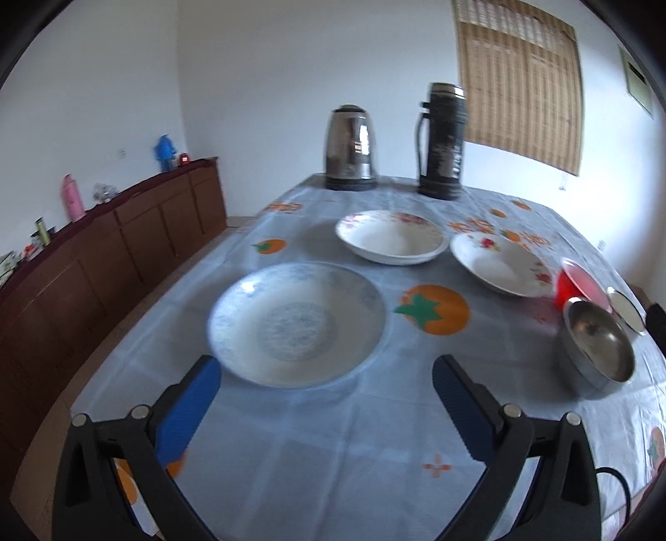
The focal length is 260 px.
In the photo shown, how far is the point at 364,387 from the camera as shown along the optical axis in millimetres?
206

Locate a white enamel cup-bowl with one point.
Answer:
(627, 310)

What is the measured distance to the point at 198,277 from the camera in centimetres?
35.3

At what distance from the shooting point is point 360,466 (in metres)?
0.150

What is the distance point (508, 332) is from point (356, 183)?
0.555 metres

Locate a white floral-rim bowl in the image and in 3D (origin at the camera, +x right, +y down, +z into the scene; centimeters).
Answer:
(391, 237), at (11.5, -8.2, 42.9)

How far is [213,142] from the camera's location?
2054 millimetres

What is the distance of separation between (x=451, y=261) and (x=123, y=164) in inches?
98.26

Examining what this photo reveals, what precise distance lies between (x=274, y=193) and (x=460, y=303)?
222.1 cm

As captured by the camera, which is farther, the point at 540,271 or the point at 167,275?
the point at 167,275

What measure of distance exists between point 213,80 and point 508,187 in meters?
2.763

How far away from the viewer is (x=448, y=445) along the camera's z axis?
0.154 meters

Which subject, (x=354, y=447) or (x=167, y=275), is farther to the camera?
(x=167, y=275)

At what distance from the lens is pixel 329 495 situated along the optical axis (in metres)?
0.132

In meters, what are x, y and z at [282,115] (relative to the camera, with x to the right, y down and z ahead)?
(-0.356, -1.403, 1.753)

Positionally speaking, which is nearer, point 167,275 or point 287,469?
point 287,469

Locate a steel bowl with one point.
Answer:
[600,354]

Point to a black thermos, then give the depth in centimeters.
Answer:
[441,142], 53.3 centimeters

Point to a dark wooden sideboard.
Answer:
(104,258)

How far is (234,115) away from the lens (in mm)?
1836

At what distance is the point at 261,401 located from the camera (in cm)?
19.7

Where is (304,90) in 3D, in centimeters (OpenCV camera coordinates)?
(-17.2, -153.9, 157.7)

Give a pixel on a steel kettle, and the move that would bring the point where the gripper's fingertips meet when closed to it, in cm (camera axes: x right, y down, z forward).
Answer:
(352, 154), offset (7.3, -39.1, 50.0)
